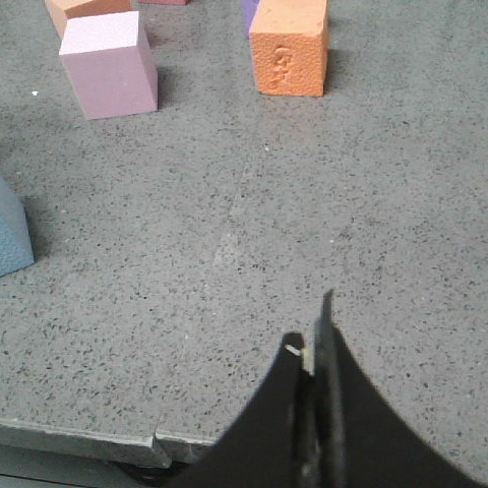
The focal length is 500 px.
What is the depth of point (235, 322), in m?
0.300
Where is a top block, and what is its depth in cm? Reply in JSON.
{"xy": [288, 31], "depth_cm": 40.8}
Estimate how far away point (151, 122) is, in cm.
43.3
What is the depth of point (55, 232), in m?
0.353
